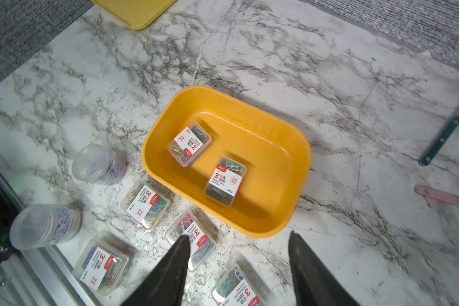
> What's the remaining forward stroke to the yellow tray at column 252, row 136?
a) 19 inches
b) 10 inches
b
> Figure out whether the yellow tray at column 252, row 136 lies left or right of the hand.
a) left
b) right
b
